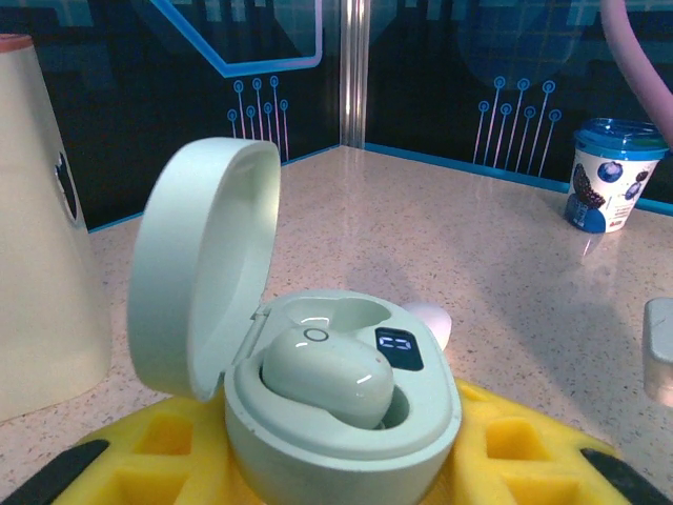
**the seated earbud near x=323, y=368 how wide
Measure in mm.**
about 12 millimetres

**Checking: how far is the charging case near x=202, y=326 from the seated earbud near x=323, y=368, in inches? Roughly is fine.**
about 1 inch

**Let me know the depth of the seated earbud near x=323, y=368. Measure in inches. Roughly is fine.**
about 2 inches

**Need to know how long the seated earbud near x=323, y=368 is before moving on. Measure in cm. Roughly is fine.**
about 2 centimetres

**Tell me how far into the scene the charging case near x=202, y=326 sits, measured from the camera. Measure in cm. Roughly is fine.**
about 7 centimetres

